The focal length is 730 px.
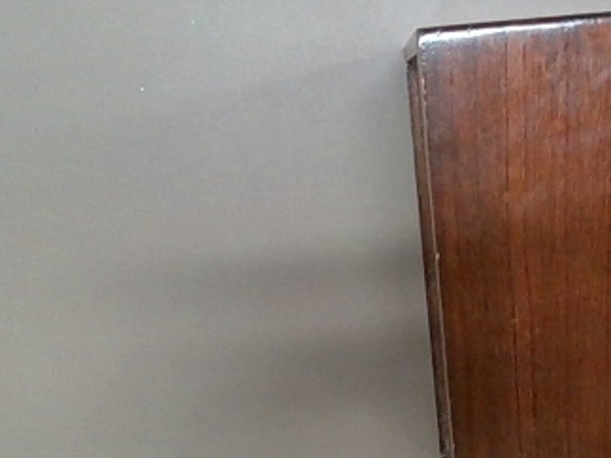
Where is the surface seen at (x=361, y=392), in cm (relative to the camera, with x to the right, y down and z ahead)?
(4.7, 13.5, 60.4)

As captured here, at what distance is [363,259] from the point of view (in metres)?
0.58

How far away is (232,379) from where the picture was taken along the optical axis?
611 mm

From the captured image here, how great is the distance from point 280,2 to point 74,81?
6.58 inches

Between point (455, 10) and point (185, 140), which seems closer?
point (455, 10)

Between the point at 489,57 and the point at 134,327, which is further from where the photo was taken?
the point at 134,327

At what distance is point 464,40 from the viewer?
1.126ft

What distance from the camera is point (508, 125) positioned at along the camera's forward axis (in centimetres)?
34.9

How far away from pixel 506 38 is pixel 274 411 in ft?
1.26

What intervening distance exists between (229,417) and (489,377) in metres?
0.30

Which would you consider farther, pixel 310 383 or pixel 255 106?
pixel 310 383

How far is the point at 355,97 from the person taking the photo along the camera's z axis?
55.8 centimetres

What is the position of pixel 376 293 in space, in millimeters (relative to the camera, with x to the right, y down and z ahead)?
(58, 51, 587)

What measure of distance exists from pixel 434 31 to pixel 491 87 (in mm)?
39

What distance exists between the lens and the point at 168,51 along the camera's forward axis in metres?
0.56

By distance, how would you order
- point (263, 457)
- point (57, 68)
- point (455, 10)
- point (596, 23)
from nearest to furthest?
point (596, 23)
point (455, 10)
point (57, 68)
point (263, 457)

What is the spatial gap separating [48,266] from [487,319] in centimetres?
37.9

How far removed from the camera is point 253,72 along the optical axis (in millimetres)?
562

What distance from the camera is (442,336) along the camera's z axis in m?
0.38

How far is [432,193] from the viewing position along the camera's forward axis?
0.36 m

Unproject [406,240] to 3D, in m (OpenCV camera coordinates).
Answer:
(0.081, 0.009, 0.576)

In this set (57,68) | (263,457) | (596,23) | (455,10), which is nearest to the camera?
(596,23)

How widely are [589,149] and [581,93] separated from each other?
0.092ft
